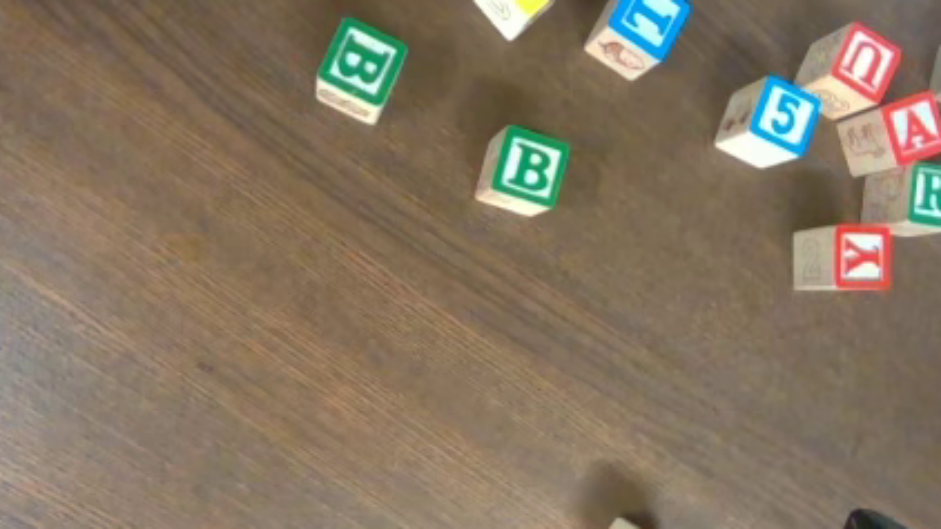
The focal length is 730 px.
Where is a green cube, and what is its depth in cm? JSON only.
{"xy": [364, 63], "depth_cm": 30.7}
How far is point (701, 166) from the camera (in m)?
0.363
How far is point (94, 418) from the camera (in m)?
0.319
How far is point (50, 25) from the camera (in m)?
0.315
